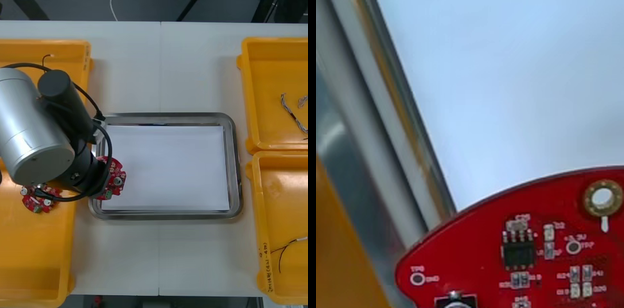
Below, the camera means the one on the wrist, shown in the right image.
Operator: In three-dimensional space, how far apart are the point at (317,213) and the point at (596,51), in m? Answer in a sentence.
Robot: The segment joining the point at (317,213) and the point at (596,51) has a length of 0.098 metres.
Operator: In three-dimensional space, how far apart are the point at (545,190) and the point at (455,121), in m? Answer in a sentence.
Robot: The segment joining the point at (545,190) and the point at (455,121) has a length of 0.077 metres.
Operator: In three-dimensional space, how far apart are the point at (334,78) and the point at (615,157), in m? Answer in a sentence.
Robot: The segment joining the point at (334,78) and the point at (615,157) has a length of 0.088 metres.
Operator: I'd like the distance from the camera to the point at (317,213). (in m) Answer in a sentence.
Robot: In camera coordinates, the point at (317,213) has a depth of 0.169 metres.
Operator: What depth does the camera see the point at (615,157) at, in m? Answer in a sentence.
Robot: The camera is separated from the point at (615,157) by 0.168 metres.
